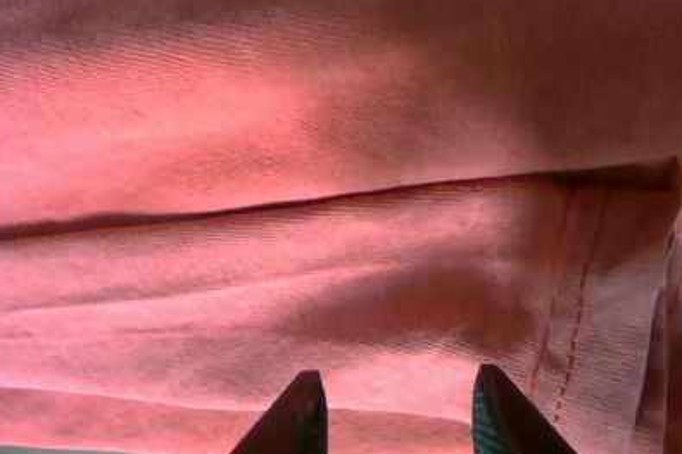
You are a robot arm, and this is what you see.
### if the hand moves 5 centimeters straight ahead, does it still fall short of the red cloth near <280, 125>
No.

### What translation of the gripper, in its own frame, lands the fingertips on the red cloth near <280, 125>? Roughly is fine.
Left 2 centimeters, then up 4 centimeters, then forward 3 centimeters.

